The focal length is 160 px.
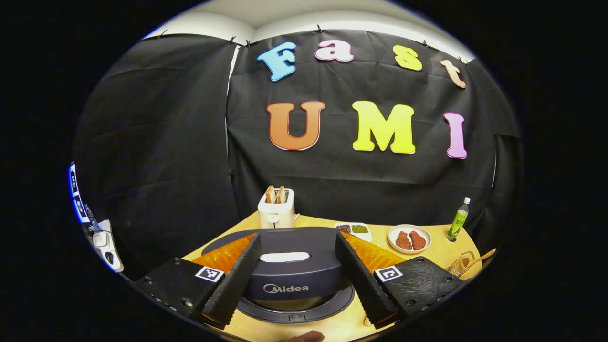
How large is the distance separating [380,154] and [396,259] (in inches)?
26.75

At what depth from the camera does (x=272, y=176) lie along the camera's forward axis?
79.7cm

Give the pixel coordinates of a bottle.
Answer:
(458, 220)

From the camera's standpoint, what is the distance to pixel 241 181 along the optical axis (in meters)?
0.86

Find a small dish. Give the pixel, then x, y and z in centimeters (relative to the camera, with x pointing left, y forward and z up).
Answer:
(353, 229), at (-19.7, 54.2, -26.4)

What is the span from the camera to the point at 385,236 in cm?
48.3

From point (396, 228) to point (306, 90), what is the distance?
0.86 meters

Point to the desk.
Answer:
(437,257)

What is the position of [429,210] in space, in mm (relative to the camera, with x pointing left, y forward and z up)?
(-696, 601, -243)

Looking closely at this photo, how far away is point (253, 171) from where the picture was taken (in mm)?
832

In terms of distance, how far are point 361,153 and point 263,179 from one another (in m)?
0.53

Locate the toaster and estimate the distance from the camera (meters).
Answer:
(276,209), 0.455 meters

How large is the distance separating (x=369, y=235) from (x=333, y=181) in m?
0.34

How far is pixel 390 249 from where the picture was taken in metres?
0.40

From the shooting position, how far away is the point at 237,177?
2.840 feet

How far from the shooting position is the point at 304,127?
73.4 centimetres

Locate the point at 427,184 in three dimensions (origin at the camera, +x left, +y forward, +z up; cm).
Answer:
(-64.3, 59.9, -8.0)

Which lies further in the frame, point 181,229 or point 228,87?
point 228,87

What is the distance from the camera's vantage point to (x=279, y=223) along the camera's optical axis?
46.5cm

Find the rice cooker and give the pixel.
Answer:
(294, 276)

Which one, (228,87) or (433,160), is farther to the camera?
(228,87)

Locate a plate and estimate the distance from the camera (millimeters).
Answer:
(410,239), 417 millimeters
